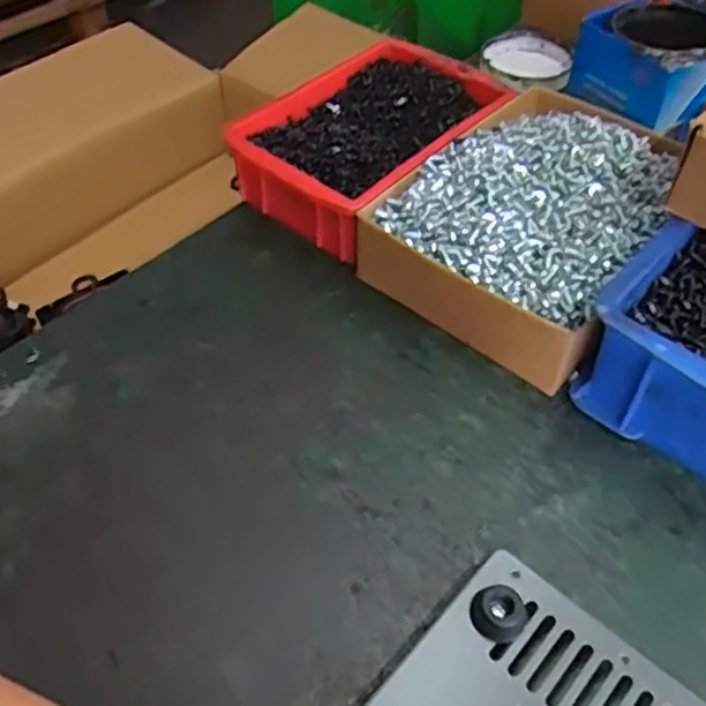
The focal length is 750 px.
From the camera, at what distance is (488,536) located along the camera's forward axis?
0.395m

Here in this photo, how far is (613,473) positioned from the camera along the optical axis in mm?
418

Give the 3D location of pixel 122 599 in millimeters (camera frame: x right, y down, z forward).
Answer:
(-116, 124, 375)

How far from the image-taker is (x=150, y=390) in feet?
1.474

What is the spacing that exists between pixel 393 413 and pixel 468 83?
0.282m

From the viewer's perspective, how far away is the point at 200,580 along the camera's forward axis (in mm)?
381

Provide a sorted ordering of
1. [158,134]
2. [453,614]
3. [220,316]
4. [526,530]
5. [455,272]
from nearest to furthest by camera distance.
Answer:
[453,614]
[526,530]
[455,272]
[220,316]
[158,134]

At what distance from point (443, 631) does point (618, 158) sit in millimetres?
344

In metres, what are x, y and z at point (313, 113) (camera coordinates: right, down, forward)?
(-0.031, -0.186, 0.580)

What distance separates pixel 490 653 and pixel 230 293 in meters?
0.283

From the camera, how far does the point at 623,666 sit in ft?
1.106

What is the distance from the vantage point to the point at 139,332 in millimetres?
479

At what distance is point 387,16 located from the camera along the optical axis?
102.6 centimetres

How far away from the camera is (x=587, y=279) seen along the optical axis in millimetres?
439

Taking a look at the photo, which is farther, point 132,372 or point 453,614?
point 132,372

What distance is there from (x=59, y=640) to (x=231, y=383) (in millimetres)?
168

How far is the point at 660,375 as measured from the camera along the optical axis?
392 mm

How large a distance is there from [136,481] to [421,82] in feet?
1.239

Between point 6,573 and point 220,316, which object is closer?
point 6,573

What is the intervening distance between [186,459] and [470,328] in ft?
0.618

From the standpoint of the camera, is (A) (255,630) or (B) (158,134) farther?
(B) (158,134)

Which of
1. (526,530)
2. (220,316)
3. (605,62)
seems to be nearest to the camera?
(526,530)

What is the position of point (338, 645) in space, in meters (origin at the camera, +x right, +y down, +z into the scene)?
(-0.007, 0.140, 0.357)
